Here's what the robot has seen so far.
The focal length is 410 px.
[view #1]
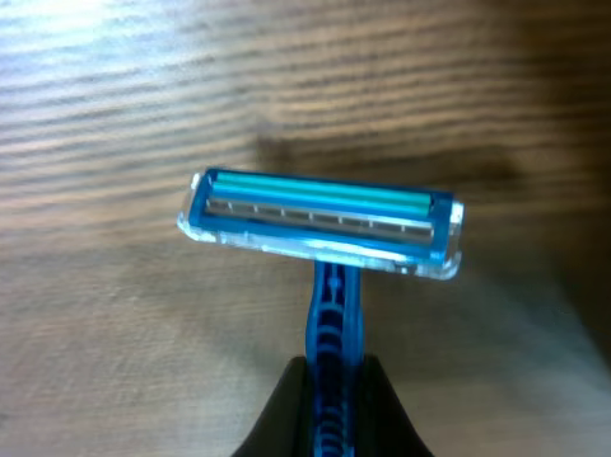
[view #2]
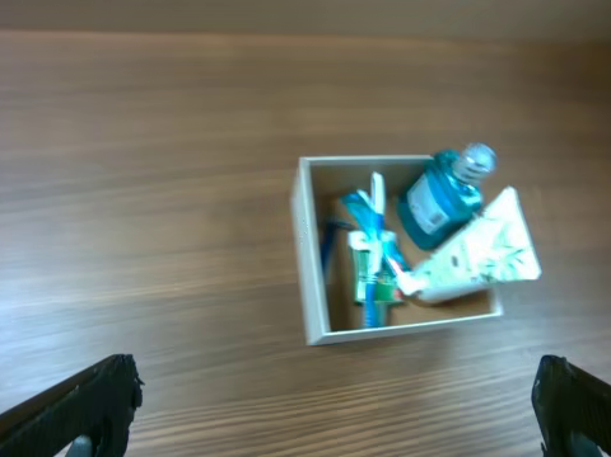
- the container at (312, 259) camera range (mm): 400
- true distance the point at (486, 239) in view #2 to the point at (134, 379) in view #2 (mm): 308
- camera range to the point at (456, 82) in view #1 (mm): 72
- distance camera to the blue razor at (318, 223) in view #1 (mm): 66
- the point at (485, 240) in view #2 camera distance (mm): 340
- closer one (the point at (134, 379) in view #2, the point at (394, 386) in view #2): point at (134, 379) in view #2
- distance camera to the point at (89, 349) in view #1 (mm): 115
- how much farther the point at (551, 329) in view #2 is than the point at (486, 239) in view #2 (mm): 168
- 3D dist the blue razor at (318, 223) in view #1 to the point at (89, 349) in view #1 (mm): 84
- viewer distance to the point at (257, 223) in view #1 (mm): 67
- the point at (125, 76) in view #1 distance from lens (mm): 75
